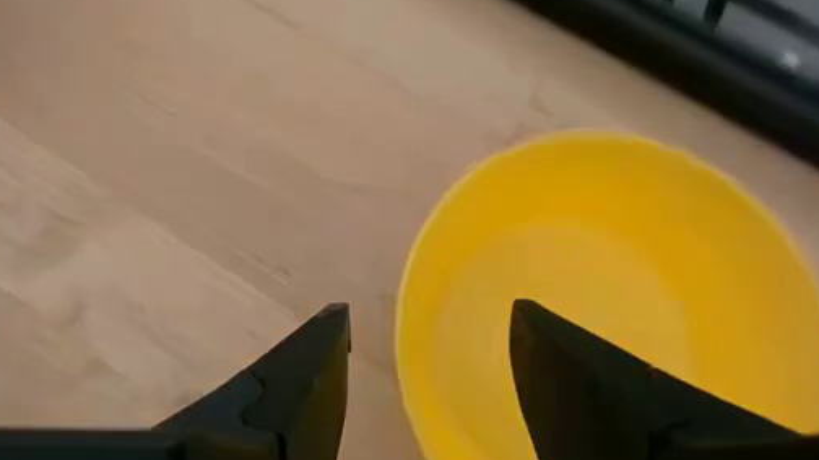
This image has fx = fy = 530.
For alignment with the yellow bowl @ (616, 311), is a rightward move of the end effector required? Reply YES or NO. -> YES.
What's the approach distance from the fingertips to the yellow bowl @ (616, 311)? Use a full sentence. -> Projected onto the approach axis, the distance from the fingertips to the yellow bowl @ (616, 311) comes to 75 mm.
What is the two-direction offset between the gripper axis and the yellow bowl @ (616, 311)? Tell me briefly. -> The gripper should go 78 mm right and 41 mm down.
